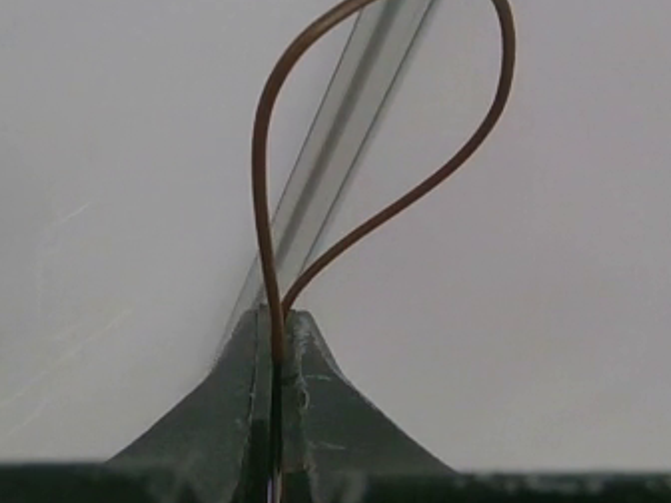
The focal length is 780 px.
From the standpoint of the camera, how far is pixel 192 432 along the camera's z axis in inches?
3.50

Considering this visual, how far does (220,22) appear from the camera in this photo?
0.300 meters

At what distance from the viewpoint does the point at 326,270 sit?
55.1cm

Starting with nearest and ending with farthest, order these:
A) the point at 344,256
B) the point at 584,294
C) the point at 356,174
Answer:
the point at 584,294
the point at 356,174
the point at 344,256

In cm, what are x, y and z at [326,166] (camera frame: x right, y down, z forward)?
(-0.7, -5.4, 49.1)

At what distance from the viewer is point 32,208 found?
264 millimetres

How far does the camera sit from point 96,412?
0.447 metres

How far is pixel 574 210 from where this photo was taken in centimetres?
44.8

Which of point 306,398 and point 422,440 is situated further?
point 422,440

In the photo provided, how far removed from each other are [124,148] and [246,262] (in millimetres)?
237

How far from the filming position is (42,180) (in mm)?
260

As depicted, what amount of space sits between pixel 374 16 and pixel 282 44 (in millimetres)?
86

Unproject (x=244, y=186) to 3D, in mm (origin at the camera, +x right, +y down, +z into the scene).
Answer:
(-52, -37, 437)

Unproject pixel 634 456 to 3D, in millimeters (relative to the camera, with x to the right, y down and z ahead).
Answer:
(185, 127, 497)

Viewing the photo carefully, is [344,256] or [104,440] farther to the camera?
[344,256]

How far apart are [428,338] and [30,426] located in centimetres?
26.7

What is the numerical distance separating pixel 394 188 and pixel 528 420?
177 mm

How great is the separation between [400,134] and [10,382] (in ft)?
0.874

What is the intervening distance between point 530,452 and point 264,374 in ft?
1.513

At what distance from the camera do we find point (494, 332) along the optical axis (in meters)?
0.507

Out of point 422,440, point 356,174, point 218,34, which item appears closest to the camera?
point 218,34

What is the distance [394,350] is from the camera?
1.816ft

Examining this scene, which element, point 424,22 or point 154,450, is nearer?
point 154,450
